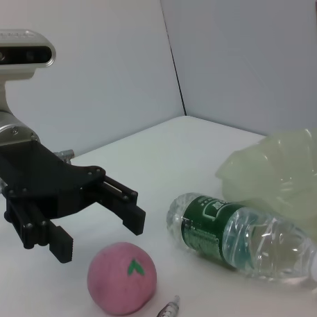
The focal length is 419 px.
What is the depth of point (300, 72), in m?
0.585
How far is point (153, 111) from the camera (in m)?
0.927
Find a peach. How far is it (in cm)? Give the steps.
Position in the image: (123, 277)
Edges: (96, 303), (146, 254)
Apparent size = √((146 - 96)² + (303 - 254)²) = 70 px
True size ≈ 6.7 cm
Depth = focal length × true size / apparent size = 419 × 6.7 / 70 = 40.1 cm
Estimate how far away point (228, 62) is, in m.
0.729
